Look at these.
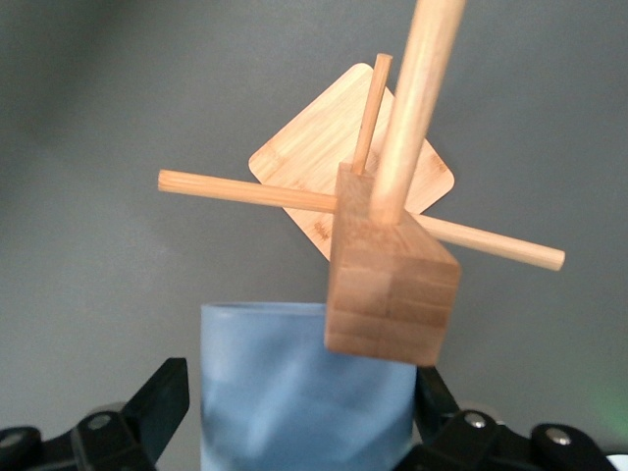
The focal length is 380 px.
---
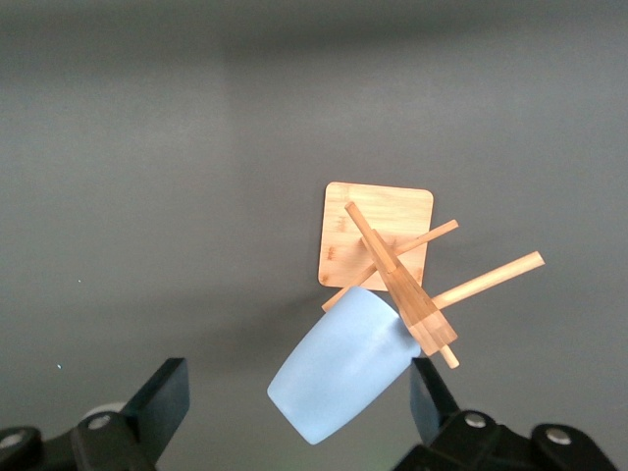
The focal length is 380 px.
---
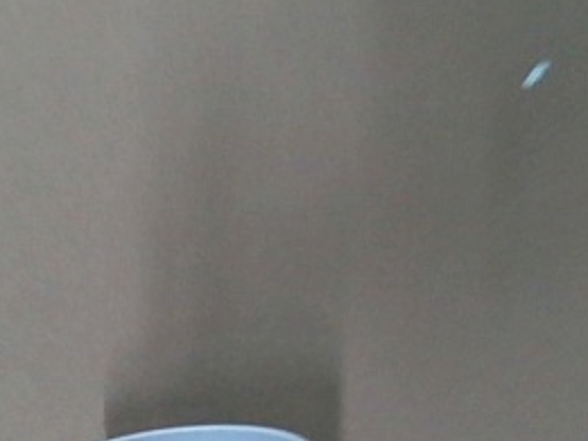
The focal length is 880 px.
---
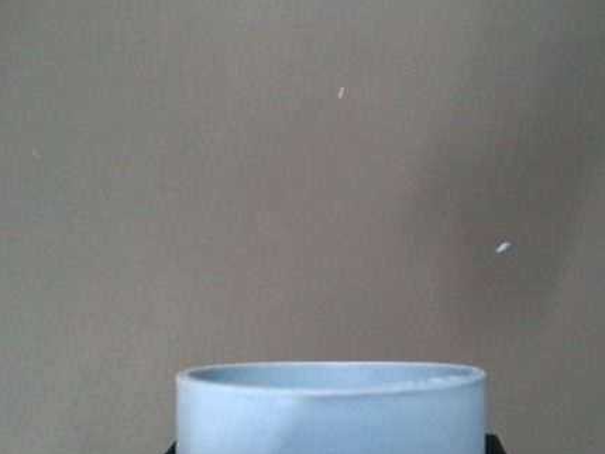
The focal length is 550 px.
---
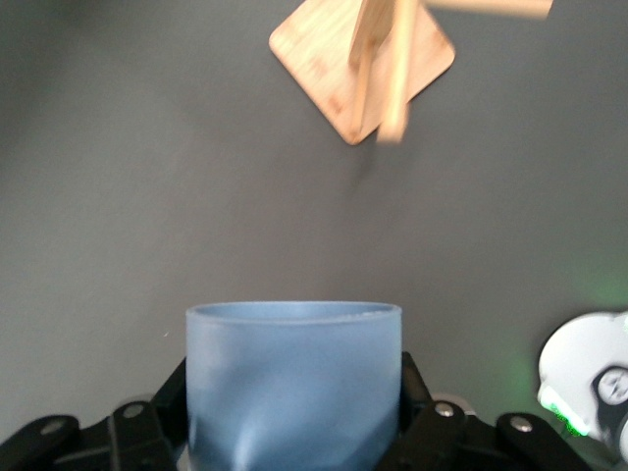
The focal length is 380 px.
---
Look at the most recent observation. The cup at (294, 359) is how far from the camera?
Looks like 11.1 cm.
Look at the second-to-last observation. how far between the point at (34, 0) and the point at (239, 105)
My estimate is 14.8 cm.
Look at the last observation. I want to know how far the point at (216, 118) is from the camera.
Close to 47.3 cm.
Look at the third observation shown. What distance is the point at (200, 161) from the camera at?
Maybe 30.1 cm.
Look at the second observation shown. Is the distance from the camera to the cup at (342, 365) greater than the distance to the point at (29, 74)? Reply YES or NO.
NO
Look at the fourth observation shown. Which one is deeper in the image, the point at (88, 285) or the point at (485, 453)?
The point at (88, 285).
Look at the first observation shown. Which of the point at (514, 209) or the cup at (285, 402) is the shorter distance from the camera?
The cup at (285, 402), it seems.
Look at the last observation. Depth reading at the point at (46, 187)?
I'd say 50.2 cm.
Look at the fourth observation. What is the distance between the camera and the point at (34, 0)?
That's 38.9 cm.
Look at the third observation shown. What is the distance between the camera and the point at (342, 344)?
29.9 cm.
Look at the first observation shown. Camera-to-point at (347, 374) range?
11.8 cm or so.
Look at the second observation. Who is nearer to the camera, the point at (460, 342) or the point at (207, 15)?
The point at (207, 15) is nearer the lens.
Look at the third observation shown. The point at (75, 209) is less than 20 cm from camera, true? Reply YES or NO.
NO
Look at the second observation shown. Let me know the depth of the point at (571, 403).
63.6 cm or so.
